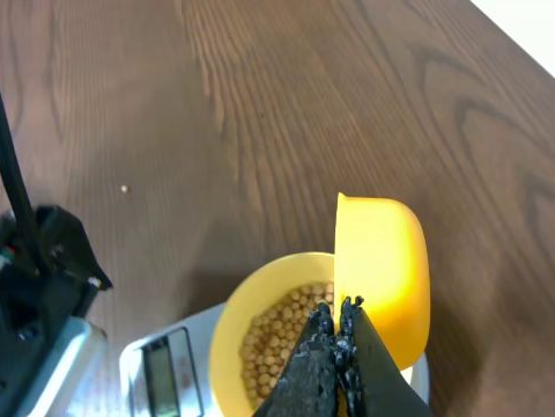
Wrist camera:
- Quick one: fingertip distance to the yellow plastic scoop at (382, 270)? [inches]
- That's about 1.1 inches.
